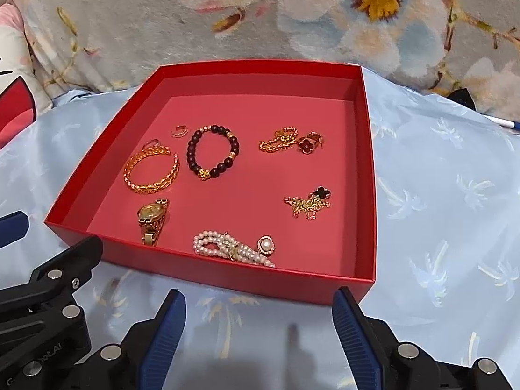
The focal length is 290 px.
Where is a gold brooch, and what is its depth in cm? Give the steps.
Location: (318, 198)
Opposite edges: (292, 210), (329, 199)
Apparent span = sqrt((329 - 292)^2 + (210 - 199)^2) = 39 px
Real span ≈ 3.2 cm
Distance from the camera = focal length * real span / apparent span = 290 * 3.2 / 39 = 23.8 cm
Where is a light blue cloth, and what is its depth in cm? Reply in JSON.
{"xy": [492, 258], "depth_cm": 19.5}
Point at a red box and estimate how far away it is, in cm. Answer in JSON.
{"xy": [326, 253], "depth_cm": 20.6}
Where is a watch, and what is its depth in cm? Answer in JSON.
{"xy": [153, 213], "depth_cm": 21.8}
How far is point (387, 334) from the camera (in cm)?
8.4
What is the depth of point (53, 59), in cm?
39.5
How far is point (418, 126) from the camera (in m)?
0.28
